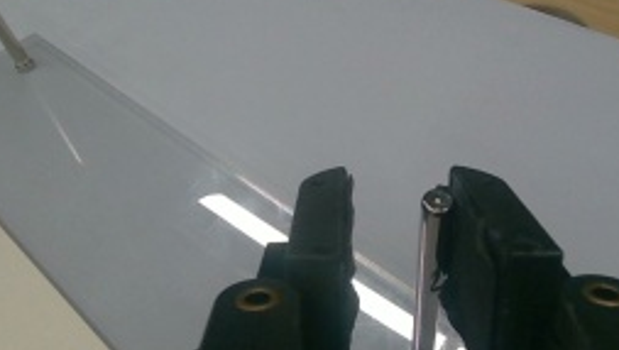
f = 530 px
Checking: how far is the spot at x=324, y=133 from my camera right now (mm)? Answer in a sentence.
The spot at x=324, y=133 is at a depth of 207 millimeters.

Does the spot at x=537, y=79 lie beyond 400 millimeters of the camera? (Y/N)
N

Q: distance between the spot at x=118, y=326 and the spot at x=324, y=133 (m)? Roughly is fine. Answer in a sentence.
Taking depth into account, the spot at x=118, y=326 and the spot at x=324, y=133 are 0.10 meters apart.

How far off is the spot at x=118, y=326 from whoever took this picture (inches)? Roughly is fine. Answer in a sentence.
In camera coordinates, the spot at x=118, y=326 has a depth of 6 inches.

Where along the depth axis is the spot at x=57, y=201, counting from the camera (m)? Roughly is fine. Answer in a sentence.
In this image, the depth of the spot at x=57, y=201 is roughly 0.20 meters.

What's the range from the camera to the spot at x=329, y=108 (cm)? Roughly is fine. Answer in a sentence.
The estimated depth of the spot at x=329, y=108 from the camera is 22 centimeters.

